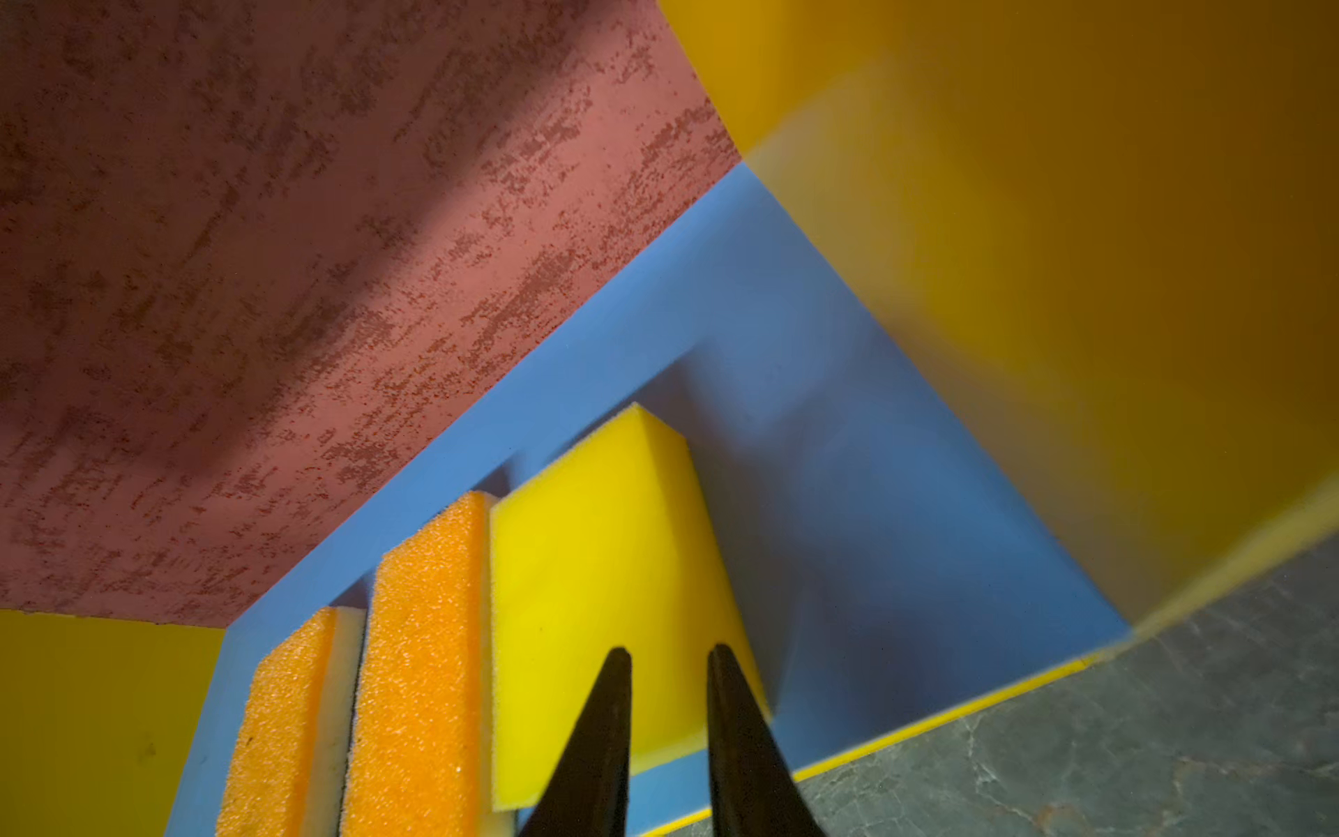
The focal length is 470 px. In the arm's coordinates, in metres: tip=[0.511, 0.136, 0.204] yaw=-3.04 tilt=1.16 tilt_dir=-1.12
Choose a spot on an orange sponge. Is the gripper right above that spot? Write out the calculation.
Orange sponge: pixel (420, 652)
Going straight down, the gripper lands at: (698, 680)
Offset right in the image ~ -0.129 m
Offset up in the image ~ 0.015 m
Image right, in the arm's axes = (cos(yaw), sin(yaw)) = (cos(-3.04), sin(-3.04)) = (-0.995, -0.101)
Image up, in the arm's axes = (-sin(yaw), cos(yaw)) = (0.101, -0.995)
Move = offset right * image right + offset up * image up = -0.129 * (-0.995, -0.101) + 0.015 * (0.101, -0.995) = (0.130, -0.002) m
Goal = tip + move = (0.511, 0.136) + (0.130, -0.002) = (0.641, 0.134) m
Length of the move = sqrt(0.130**2 + (-0.002)**2) = 0.130 m
Lined up (within 0.02 m)? 0.130 >= 0.02, so no
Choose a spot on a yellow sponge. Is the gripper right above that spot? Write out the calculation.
Yellow sponge: pixel (579, 616)
Going straight down, the gripper lands at: (698, 680)
Offset right in the image ~ -0.036 m
Offset up in the image ~ 0.017 m
Image right, in the arm's axes = (cos(yaw), sin(yaw)) = (cos(-3.04), sin(-3.04)) = (-0.995, -0.101)
Image up, in the arm's axes = (-sin(yaw), cos(yaw)) = (0.101, -0.995)
Move = offset right * image right + offset up * image up = -0.036 * (-0.995, -0.101) + 0.017 * (0.101, -0.995) = (0.038, -0.013) m
Goal = tip + move = (0.511, 0.136) + (0.038, -0.013) = (0.549, 0.123) m
Length of the move = sqrt(0.038**2 + (-0.013)**2) = 0.040 m
Lined up (within 0.02 m)? 0.040 >= 0.02, so no
